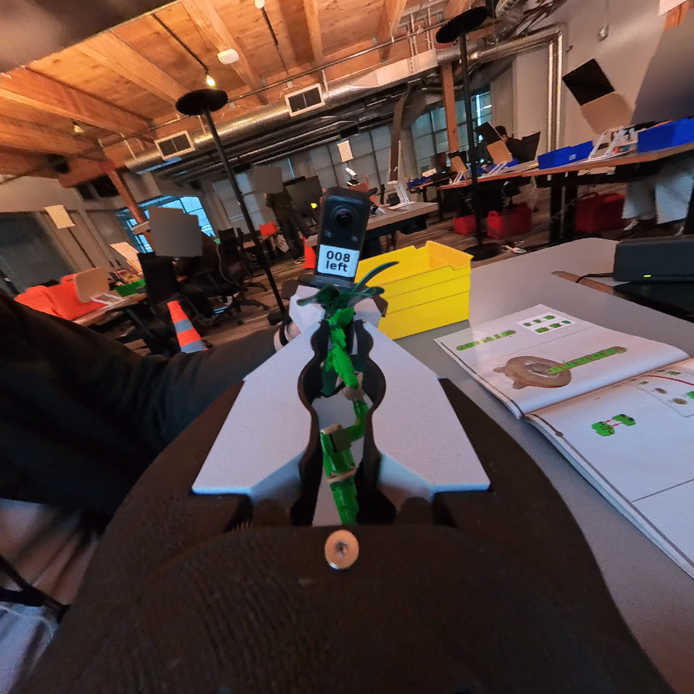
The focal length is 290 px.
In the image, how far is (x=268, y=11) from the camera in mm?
3812

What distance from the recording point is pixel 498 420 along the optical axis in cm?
27.8

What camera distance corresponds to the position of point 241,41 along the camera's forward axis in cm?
417.7

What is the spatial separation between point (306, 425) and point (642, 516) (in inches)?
9.18

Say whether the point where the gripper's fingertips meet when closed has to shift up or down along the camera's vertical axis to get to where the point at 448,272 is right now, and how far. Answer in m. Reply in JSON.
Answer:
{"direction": "up", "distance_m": 0.097}

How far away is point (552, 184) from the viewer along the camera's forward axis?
7.749 ft

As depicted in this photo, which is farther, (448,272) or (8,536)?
(448,272)

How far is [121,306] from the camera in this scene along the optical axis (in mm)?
2249

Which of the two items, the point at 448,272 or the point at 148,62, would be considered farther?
the point at 148,62

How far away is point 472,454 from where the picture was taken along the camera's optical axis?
0.232ft

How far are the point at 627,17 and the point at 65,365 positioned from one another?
7320 mm

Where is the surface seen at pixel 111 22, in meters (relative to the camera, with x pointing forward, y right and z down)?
(2.470, -1.995, -2.752)

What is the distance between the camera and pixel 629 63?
4.186 m

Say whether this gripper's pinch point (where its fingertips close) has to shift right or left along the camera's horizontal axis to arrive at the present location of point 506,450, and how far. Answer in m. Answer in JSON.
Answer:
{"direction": "right", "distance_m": 0.041}

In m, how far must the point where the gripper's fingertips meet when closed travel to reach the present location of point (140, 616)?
0.126

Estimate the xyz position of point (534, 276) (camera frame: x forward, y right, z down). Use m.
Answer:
(0.552, 0.355, -0.133)

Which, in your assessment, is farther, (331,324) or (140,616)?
(331,324)

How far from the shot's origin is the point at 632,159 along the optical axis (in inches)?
60.15

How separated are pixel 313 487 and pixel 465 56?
355.2 cm

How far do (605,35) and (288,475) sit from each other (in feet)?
24.711

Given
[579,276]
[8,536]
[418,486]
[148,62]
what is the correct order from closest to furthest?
[418,486]
[8,536]
[579,276]
[148,62]

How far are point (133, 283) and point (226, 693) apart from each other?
3.545m

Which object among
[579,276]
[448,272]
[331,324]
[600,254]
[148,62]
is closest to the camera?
[331,324]

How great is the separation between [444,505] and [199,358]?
37.9 centimetres

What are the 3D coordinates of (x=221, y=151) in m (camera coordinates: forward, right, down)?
(2.336, -1.010, -1.567)

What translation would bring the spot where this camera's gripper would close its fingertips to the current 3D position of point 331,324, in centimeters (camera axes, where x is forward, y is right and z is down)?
(0.2, -0.7, 0.1)

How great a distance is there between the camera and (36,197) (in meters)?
4.950
